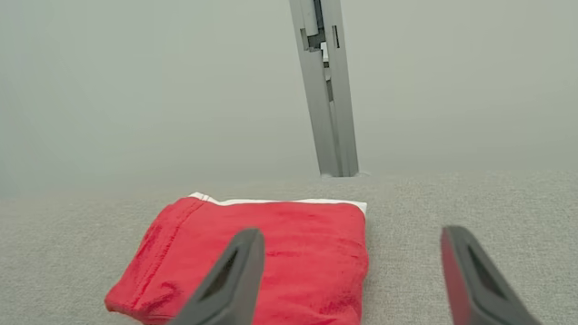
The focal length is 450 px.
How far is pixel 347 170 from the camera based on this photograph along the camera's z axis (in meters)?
0.845

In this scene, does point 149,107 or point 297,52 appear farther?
point 149,107

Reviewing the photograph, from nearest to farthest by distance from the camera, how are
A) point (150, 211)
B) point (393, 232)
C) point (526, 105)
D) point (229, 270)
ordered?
point (229, 270) → point (393, 232) → point (150, 211) → point (526, 105)

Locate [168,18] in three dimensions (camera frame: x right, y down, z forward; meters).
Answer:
(-0.205, -0.247, 0.826)

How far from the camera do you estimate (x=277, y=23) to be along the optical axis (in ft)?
2.538

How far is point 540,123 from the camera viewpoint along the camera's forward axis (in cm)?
70.7

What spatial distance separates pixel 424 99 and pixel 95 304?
584 millimetres

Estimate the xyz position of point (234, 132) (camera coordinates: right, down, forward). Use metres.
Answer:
(-0.100, -0.056, 0.880)

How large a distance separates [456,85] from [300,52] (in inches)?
10.45

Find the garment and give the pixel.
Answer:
[308, 279]

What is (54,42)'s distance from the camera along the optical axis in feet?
2.999

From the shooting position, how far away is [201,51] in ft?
2.731

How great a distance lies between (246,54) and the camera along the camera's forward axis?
810 millimetres

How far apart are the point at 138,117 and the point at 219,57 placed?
22.2 centimetres

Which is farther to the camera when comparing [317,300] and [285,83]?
[285,83]

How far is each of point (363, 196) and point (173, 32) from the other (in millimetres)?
534

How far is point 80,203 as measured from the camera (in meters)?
0.584

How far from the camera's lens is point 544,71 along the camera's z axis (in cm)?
67.6
